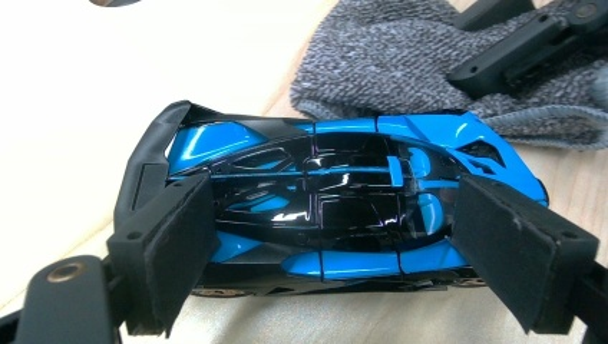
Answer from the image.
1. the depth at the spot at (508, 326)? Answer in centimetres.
11.3 cm
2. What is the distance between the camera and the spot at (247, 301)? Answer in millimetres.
118 mm
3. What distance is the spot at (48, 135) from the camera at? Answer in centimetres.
15.8 cm
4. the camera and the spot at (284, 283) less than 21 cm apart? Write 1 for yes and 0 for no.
1
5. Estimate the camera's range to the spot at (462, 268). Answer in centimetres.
9.0 cm
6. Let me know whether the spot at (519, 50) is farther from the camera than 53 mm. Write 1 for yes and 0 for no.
1
